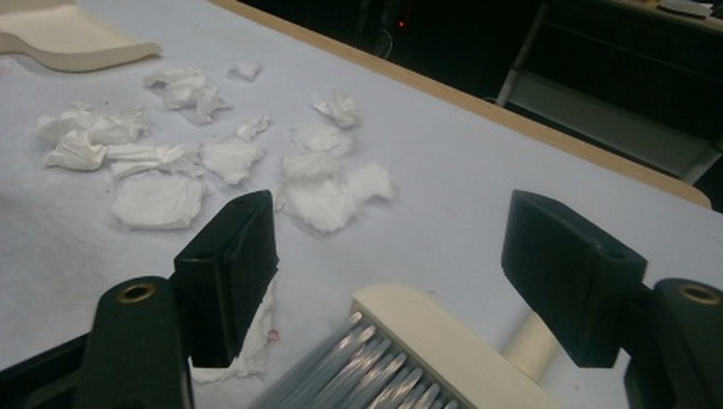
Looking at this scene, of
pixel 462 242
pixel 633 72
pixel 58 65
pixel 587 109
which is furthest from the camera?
pixel 587 109

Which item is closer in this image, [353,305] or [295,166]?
[353,305]

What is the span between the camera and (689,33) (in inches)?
34.33

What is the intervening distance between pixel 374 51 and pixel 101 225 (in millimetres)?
1903

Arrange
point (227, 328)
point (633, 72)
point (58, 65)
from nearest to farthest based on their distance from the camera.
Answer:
point (227, 328)
point (58, 65)
point (633, 72)

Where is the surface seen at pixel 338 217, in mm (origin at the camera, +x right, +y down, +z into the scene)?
(-15, 9, 257)

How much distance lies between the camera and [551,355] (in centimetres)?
20.1

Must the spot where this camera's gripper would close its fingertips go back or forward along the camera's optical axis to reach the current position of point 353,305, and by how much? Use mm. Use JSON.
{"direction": "forward", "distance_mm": 78}

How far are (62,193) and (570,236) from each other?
0.922ft

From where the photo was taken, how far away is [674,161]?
1375mm

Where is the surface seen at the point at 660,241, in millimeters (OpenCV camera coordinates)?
(247, 30, 303)

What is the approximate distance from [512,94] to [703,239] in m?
1.424

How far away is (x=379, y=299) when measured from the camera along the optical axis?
189 mm

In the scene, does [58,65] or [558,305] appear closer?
[558,305]

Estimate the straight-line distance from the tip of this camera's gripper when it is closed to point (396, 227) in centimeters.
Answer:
15.1

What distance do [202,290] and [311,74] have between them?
403 mm

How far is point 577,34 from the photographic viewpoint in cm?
136.1

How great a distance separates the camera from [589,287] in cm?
7.0

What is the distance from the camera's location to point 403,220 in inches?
10.57

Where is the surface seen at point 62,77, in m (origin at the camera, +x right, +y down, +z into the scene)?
(-0.272, -0.115, 0.335)

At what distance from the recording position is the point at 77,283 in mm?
190

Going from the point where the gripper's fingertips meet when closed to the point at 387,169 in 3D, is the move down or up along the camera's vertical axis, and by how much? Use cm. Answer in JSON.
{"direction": "up", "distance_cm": 3.6}

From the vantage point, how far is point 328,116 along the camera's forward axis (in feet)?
1.197

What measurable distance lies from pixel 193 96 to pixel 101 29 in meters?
0.205

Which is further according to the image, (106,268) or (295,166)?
(295,166)

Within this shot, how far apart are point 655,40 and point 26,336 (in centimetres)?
168.2

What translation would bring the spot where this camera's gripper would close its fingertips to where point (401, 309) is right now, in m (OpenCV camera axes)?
(0.012, 0.046, 0.073)
